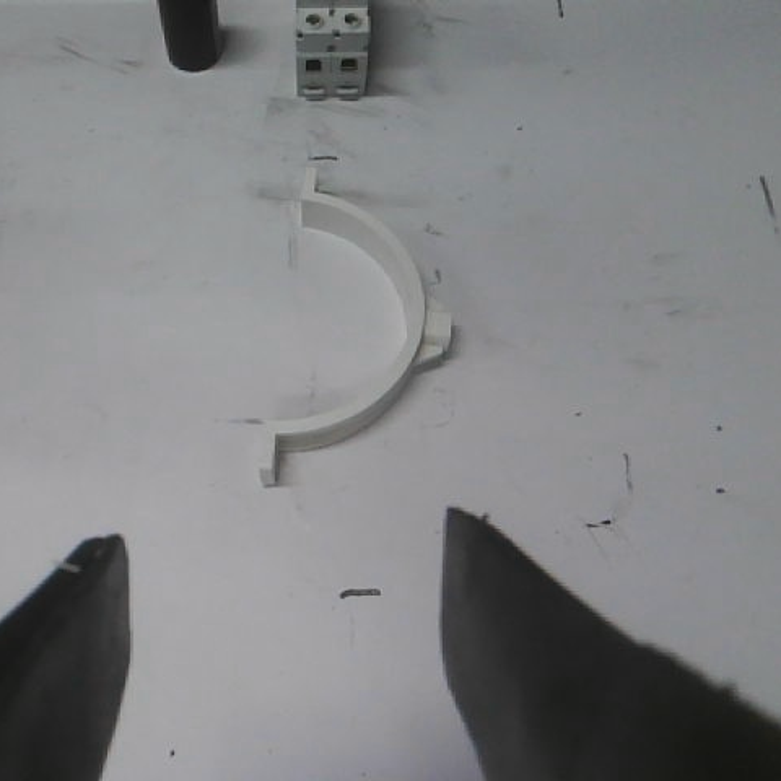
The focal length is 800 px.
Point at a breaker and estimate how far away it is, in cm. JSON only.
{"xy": [332, 33], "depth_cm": 38.6}
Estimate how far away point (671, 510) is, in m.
0.319
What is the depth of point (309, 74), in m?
0.409
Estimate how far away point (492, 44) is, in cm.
43.6
